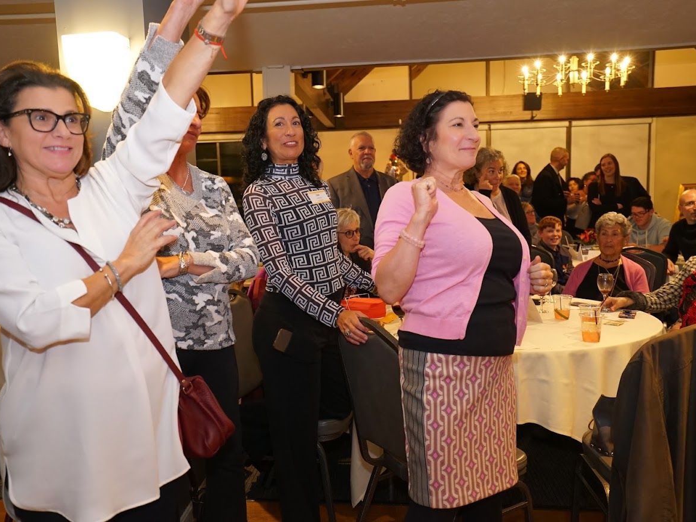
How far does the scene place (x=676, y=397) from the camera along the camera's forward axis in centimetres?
166

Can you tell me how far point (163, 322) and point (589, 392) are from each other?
1932mm

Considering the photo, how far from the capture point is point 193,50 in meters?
1.42

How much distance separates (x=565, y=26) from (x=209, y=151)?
855cm

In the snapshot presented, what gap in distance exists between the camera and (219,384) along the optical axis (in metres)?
2.22

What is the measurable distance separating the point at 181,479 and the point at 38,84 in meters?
1.08

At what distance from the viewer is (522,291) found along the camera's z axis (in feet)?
6.78

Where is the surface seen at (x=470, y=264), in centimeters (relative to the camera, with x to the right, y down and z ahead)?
(36, 1, 189)

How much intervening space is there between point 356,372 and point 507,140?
1082 cm

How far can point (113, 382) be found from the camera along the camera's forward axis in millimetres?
1392

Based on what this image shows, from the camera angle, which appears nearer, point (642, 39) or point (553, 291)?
point (553, 291)

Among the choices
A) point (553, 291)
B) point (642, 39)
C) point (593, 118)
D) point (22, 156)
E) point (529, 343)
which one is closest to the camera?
point (22, 156)

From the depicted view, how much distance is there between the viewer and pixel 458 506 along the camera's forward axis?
1943 millimetres

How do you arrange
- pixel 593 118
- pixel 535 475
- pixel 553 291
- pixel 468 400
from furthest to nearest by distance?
pixel 593 118
pixel 553 291
pixel 535 475
pixel 468 400

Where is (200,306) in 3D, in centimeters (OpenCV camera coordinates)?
(-49, 15, 215)

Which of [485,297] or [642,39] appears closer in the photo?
[485,297]

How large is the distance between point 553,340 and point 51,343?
7.19ft

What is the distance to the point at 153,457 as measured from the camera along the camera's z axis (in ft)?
4.77

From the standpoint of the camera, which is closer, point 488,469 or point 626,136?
point 488,469

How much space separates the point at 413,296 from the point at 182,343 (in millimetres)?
782

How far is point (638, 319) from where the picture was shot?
3284 mm

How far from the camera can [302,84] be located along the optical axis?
9.03 m

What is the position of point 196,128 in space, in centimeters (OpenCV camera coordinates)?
(-53, -46, 224)
